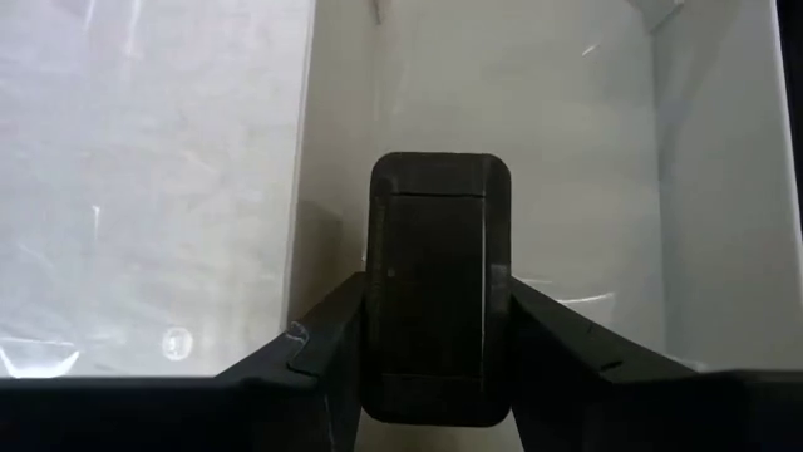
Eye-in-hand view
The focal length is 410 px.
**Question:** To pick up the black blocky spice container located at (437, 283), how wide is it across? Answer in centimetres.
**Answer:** 3.1 cm

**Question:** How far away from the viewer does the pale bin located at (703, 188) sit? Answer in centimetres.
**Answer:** 15.0 cm

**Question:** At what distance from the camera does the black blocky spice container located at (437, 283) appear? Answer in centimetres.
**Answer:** 8.5 cm

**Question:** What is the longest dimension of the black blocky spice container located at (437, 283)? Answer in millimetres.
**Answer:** 57 mm

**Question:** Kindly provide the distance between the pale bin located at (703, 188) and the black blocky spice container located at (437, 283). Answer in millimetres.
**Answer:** 125 mm

